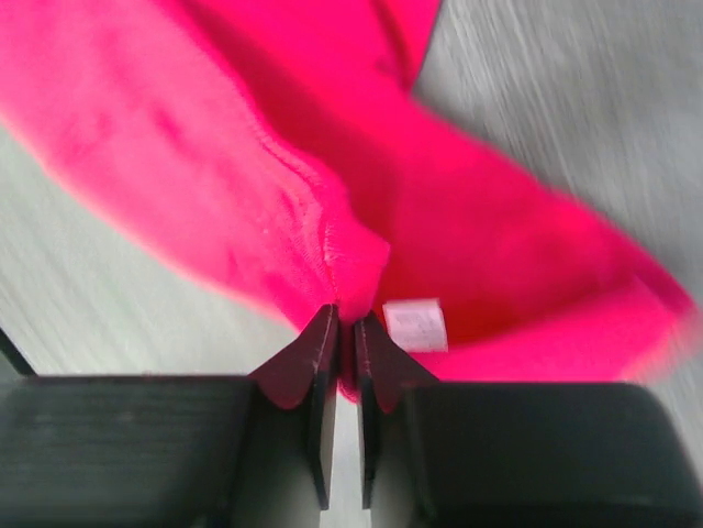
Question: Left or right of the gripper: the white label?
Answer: right

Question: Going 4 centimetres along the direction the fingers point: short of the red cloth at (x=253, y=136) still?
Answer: yep

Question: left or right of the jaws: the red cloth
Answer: left

